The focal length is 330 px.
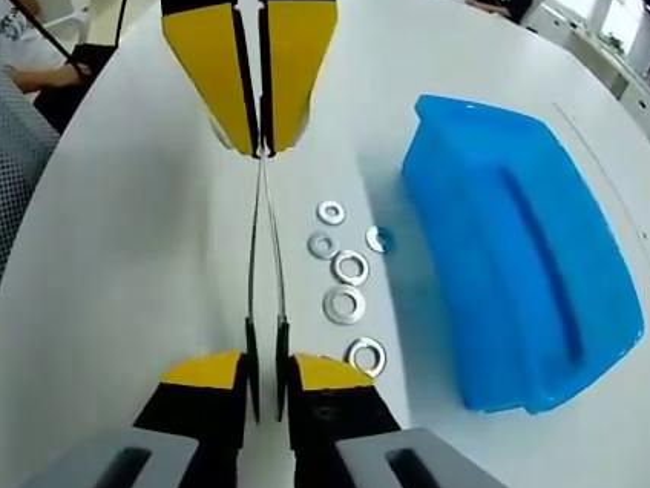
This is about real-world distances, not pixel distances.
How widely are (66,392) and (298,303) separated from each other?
116 millimetres

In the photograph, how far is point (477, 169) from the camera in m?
0.22

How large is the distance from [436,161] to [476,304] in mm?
75

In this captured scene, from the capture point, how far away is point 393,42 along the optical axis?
33.1cm

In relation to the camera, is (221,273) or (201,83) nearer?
(201,83)

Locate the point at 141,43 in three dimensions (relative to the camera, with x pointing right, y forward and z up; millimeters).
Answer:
(-185, 250, 208)

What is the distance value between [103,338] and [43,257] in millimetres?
62

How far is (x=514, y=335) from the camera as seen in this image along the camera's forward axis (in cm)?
10.6

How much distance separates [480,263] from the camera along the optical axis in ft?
0.43

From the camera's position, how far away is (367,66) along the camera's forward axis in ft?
0.92

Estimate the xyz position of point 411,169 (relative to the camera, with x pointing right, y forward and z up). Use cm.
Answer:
(5.4, 18.9, 4.4)

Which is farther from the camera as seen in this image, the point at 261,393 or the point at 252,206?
the point at 252,206

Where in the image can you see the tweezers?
(252, 267)

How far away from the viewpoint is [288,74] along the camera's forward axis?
0.269 ft

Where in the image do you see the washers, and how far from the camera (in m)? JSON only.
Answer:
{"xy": [348, 267], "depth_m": 0.162}

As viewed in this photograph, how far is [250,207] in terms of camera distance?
0.17 m

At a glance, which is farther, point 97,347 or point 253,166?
point 253,166

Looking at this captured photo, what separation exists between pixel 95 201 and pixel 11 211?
7.9 cm

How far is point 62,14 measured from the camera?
169.0cm
